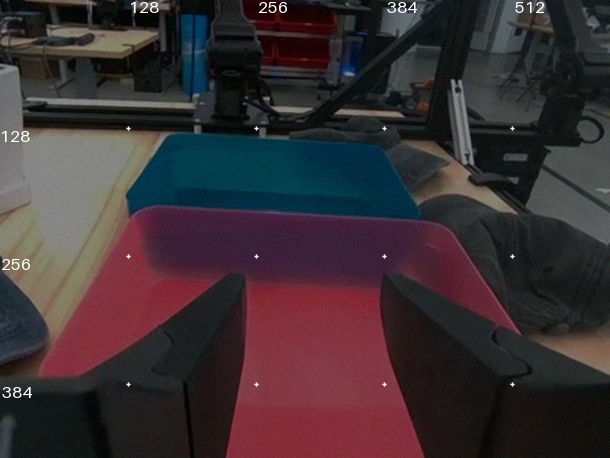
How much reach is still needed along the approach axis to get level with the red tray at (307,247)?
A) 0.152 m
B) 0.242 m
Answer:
B
